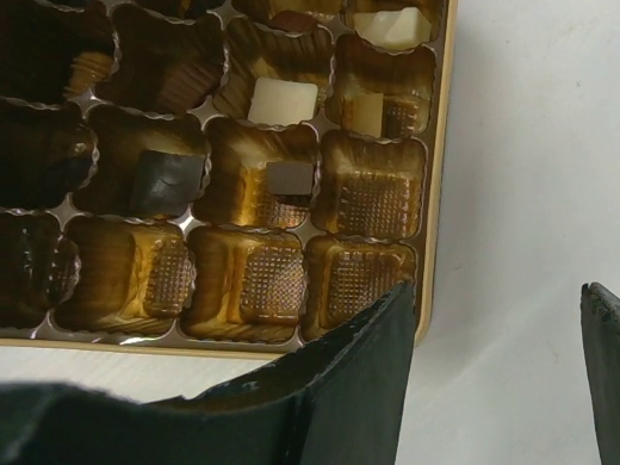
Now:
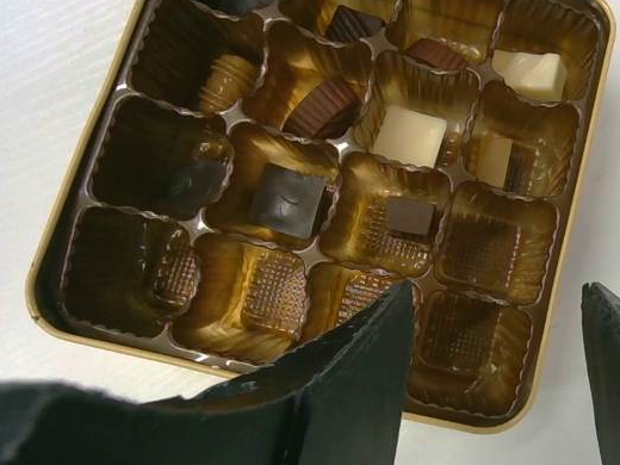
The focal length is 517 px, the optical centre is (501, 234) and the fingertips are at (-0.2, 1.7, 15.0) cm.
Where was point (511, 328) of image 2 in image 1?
[406, 268]
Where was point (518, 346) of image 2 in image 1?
[411, 281]
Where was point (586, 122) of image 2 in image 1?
[440, 59]
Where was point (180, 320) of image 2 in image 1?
[63, 306]
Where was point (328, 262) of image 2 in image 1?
[205, 227]
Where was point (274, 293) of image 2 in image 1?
[174, 279]
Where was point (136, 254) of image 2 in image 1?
[21, 260]
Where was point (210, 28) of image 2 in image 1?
[61, 26]
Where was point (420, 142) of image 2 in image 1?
[293, 109]
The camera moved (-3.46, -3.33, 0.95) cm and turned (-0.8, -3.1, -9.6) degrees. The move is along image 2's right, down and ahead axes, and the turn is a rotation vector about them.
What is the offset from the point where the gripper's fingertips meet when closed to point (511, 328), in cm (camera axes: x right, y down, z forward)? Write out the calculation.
In image 1: (406, 268)
Lens distortion: small
Corrected for the turn = (406, 268) rotated by (0.8, 3.1, 9.6) degrees = (431, 247)
Disparity in y = 247 - 328 = -81 px
Pixels from centre = 247 - 234 = 13 px
Depth = (focal length · move down - pixels from centre · move ahead) / disparity = (517 · (-3.33) - 13 · 0.95) / (-81) = (-1721.61 - 12.35) / (-81) = -1733.96 / (-81) = 21.4 cm
Right of the camera = (x - centre x) · depth / focal length = (511 - 501) · 21.4 / 517 = 0.4 cm
Down from the camera = (y - centre y) · depth / focal length = (328 - 234) · 21.4 / 517 = 3.9 cm
From the fingertips = (right, down, depth) - fingertips = (0.4, 3.9, 21.4) - (-0.2, 1.7, 15.0) = (0.6, 2.2, 6.4) cm
Between the fingers? no
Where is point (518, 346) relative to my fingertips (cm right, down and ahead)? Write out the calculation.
In image 1: (411, 281)
Lens distortion: small
Corrected for the turn = (411, 281) rotated by (0.8, 3.1, 9.6) degrees = (434, 260)
Disparity in y = 260 - 346 = -86 px
Pixels from centre = 260 - 234 = 26 px
Depth = (focal length · move down - pixels from centre · move ahead) / disparity = (517 · (-3.33) - 26 · 0.95) / (-86) = (-1721.61 - 24.7) / (-86) = -1746.31 / (-86) = 20.3 cm
Right of the camera = (x - centre x) · depth / focal length = (518 - 501) · 20.3 / 517 = 0.7 cm
Down from the camera = (y - centre y) · depth / focal length = (346 - 234) · 20.3 / 517 = 4.4 cm
From the fingertips = (right, down, depth) - fingertips = (0.7, 4.4, 20.3) - (-0.2, 1.7, 15.0) = (0.9, 2.7, 5.3) cm
Between the fingers? no
